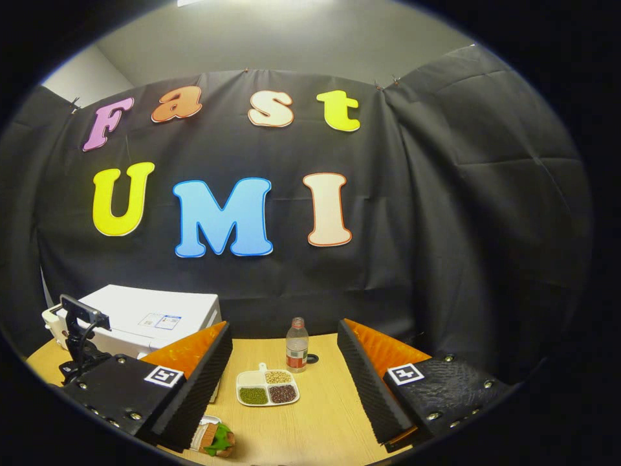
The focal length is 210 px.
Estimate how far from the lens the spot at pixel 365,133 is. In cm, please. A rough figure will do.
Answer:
81
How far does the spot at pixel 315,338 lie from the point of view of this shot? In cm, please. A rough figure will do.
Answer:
68
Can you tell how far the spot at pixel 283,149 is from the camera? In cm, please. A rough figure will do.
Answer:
72
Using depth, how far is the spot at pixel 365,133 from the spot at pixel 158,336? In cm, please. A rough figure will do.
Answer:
106
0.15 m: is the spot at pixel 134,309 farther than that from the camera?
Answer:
yes
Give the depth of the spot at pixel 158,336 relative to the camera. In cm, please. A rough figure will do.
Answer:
26
